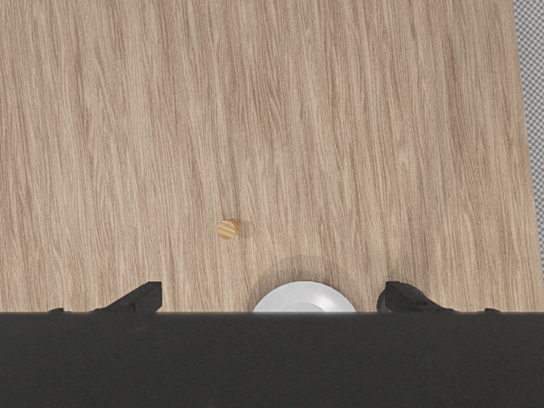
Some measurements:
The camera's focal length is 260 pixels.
Q1. Let me know the depth of the cylinder at pixel (x=228, y=229). I need it in cm. Leave out the unit.
A1. 41.7

Q2. Tell me the distance from the viewpoint to the point at (x=215, y=235). I need it in cm. Leave out the unit.
A2. 48.6

Q3. What's the depth to the point at (x=313, y=19), in cm? Leave out the unit.
A3. 48.6

Q4. What's the distance to the point at (x=236, y=218) from the camera position, in cm? Leave out the unit.
A4. 48.6

Q5. Tell me if the point at (x=127, y=174) is beyond 33 centimeters from the camera.
A5. yep

Q6. How far does the camera sit from the point at (x=131, y=178), in cm? Leave out the unit.
A6. 48.4

Q7. How far apart, point to point, are the cylinder at pixel (x=228, y=229) and the point at (x=449, y=2), in cm? Leave out the unit.
A7. 57.9

